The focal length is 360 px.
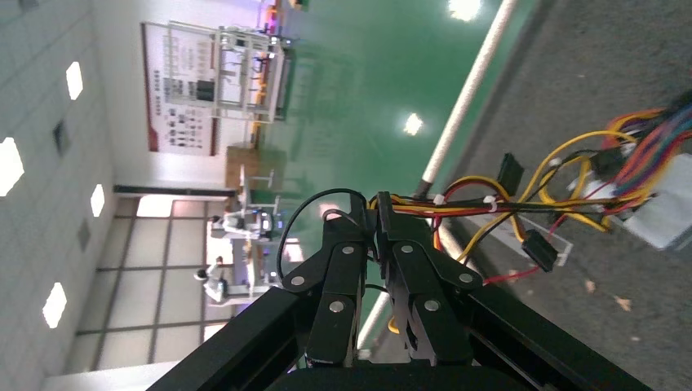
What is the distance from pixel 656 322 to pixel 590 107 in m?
0.357

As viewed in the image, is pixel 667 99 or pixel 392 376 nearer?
pixel 392 376

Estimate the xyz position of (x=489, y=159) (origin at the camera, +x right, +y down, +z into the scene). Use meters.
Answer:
(0.342, -0.098, 0.849)

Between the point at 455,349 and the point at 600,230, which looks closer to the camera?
the point at 455,349

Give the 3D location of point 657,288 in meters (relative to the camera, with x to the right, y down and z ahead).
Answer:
(0.451, 0.129, 0.511)

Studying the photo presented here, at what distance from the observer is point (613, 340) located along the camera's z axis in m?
0.572

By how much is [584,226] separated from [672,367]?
22.6cm

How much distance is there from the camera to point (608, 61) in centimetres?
58.8

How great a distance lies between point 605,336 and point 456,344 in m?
0.672

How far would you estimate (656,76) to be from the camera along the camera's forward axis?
0.525 m

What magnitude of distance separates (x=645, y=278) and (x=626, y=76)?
31.9 cm

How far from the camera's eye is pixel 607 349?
580 mm

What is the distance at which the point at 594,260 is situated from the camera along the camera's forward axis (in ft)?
1.949

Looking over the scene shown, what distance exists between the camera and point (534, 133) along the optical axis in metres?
0.727

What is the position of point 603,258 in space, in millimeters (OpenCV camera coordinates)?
(424, 97, 581)

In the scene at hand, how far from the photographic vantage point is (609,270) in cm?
57.1

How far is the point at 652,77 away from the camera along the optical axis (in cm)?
53.0

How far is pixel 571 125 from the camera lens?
652 millimetres

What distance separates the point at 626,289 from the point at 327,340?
0.650m

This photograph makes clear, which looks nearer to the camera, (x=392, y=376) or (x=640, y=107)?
(x=392, y=376)

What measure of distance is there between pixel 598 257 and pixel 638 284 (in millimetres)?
67
